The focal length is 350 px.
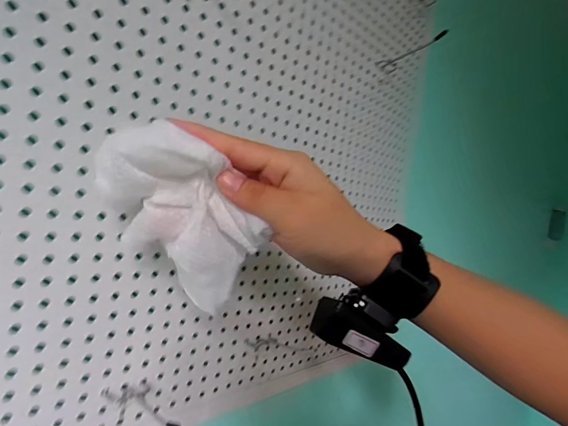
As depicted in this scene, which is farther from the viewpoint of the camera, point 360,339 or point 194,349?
point 194,349

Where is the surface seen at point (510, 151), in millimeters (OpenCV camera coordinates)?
(329, -89, 514)

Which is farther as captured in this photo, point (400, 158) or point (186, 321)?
point (400, 158)

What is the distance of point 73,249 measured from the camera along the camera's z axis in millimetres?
259

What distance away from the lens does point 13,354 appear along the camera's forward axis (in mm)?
242

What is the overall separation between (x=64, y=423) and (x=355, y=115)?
0.43 metres

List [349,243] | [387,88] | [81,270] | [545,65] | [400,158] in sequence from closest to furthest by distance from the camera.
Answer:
[349,243] < [81,270] < [545,65] < [387,88] < [400,158]

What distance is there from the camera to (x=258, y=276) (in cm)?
38.5

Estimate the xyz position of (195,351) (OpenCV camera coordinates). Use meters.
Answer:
(-0.087, 0.135, 0.346)

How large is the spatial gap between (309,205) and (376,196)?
13.27 inches

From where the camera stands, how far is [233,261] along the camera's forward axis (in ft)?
0.81

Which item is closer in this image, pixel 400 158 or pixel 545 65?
pixel 545 65

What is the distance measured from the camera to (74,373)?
27.1 centimetres

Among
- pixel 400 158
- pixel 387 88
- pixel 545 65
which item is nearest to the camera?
pixel 545 65

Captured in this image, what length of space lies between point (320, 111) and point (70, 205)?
277mm

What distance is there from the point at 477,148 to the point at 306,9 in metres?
0.39

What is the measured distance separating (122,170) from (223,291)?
10.3 centimetres

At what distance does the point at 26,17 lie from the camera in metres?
0.23

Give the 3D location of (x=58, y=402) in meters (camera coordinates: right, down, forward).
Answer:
(-0.170, 0.142, 0.266)

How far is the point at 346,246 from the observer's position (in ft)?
0.69

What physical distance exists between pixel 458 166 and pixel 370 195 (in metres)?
0.27

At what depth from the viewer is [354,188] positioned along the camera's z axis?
0.48m

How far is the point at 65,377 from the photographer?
0.27 meters
